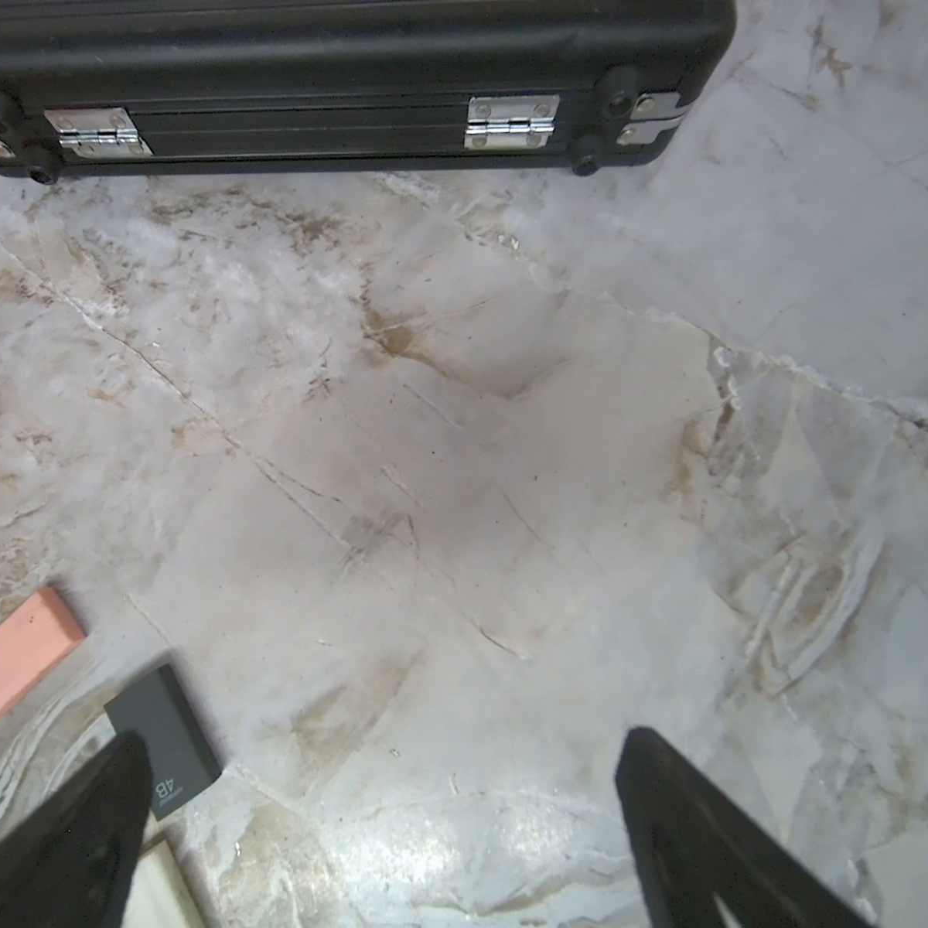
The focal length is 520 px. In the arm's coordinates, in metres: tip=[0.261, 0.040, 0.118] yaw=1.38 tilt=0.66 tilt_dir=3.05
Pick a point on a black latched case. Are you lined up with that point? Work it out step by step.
Black latched case: at (298, 71)
Spot straight below the gripper: (411, 661)
Error right in the image ≈ -0.037 m
Error up in the image ≈ 0.188 m
Image right, in the arm's axes = (cos(yaw), sin(yaw)) = (cos(1.38), sin(1.38)) = (0.190, 0.982)
Image up, in the arm's axes = (-sin(yaw), cos(yaw)) = (-0.982, 0.190)
Move = error right × image right + error up × image up = -0.037 × (0.190, 0.982) + 0.188 × (-0.982, 0.190) = (-0.192, -0.001) m
Goal = tip + move = (0.261, 0.040) + (-0.192, -0.001) = (0.069, 0.039) m
Length of the move = √((-0.192)² + (-0.001)²) = 0.192 m
Lined up (within 0.02 m)? 0.192 ≥ 0.02, so no
